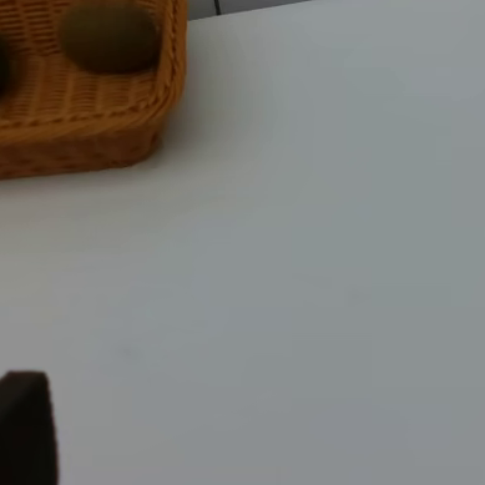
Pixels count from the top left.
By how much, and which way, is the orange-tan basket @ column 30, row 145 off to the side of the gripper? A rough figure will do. Left 0.17 m.
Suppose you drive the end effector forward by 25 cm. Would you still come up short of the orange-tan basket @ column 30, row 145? Yes.
